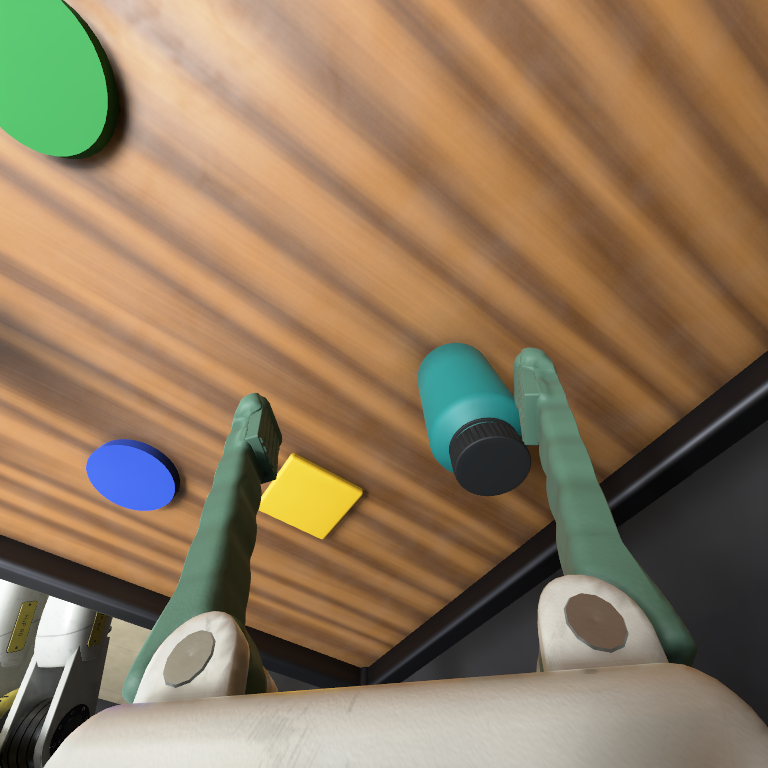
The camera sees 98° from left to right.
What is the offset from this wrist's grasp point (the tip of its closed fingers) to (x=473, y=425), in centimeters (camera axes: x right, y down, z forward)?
(5.0, 1.8, 2.3)

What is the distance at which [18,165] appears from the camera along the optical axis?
241 mm

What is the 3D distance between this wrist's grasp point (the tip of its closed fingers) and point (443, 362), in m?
0.10

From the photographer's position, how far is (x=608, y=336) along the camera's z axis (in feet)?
0.96

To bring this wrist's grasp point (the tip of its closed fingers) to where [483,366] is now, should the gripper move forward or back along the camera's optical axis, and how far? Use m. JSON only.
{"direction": "forward", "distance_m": 0.071}

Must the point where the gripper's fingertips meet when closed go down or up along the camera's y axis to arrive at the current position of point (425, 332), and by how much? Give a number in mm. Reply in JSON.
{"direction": "up", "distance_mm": 53}

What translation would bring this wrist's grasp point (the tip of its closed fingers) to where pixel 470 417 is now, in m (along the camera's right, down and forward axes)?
(0.049, 0.013, 0.025)

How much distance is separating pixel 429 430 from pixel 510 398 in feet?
0.18

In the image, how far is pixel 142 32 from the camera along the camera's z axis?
0.689 feet

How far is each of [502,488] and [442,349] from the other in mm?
128

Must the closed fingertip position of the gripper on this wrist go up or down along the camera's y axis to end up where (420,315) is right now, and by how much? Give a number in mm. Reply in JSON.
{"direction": "up", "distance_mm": 66}

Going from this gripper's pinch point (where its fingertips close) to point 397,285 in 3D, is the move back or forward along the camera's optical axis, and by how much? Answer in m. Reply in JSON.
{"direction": "forward", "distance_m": 0.099}

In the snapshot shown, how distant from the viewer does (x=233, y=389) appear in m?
0.32

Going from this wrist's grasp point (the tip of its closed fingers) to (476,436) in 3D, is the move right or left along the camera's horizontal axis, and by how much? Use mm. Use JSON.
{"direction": "right", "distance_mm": 48}

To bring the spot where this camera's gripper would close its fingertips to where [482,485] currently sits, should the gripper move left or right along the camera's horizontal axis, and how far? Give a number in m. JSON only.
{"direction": "right", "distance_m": 0.054}

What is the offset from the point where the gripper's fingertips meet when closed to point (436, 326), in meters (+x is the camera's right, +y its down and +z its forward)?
(0.042, -0.057, 0.114)

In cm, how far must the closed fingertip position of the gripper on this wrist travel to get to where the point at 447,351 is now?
11.7

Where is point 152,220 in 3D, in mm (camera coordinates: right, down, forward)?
(-178, -126, 256)

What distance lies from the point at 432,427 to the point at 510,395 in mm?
54

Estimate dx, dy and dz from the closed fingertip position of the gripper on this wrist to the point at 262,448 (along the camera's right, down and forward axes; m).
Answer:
(-0.056, 0.021, -0.032)
